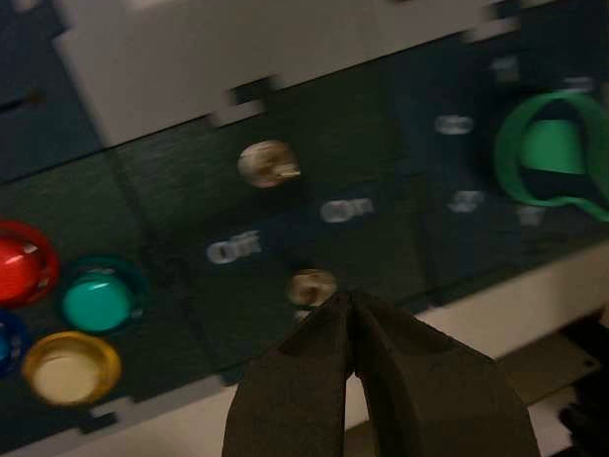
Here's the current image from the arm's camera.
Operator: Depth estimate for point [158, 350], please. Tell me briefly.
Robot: About 17.5 centimetres.
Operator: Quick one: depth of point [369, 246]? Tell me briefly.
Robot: About 17.6 centimetres from the camera.
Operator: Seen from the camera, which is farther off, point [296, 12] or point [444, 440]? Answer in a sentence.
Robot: I think point [296, 12].
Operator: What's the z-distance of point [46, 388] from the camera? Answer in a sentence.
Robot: I'd say 16.4 centimetres.
